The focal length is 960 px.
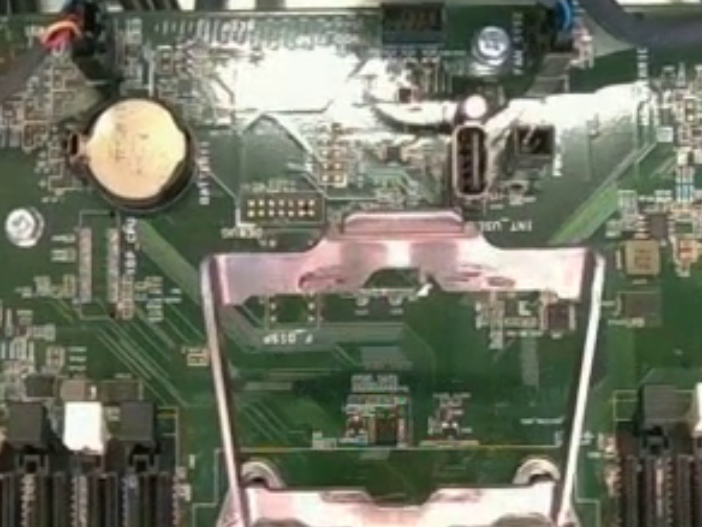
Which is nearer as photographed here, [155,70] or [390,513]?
[390,513]

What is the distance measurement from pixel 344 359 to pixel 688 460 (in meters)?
0.069

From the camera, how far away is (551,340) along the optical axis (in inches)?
7.42

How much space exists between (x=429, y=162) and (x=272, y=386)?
0.054 m

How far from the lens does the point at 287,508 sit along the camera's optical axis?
0.590 ft

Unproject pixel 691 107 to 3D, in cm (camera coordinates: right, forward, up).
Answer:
(6.9, 19.6, 3.1)

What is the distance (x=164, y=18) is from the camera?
200 mm

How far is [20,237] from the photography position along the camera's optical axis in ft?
0.632

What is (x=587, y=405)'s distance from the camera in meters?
0.188

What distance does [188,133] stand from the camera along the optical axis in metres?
0.193

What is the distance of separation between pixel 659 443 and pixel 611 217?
4.6 cm

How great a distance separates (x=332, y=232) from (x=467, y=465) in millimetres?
53

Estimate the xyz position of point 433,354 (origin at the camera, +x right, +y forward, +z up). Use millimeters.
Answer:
(16, 188, -18)

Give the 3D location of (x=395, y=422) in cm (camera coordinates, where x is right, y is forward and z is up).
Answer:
(0.9, 18.6, -3.1)

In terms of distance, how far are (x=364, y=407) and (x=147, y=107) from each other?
0.238ft

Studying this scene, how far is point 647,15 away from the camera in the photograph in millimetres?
186

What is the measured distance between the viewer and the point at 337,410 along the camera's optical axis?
0.614 feet

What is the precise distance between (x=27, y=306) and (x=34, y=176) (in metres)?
0.026

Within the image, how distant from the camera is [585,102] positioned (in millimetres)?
196
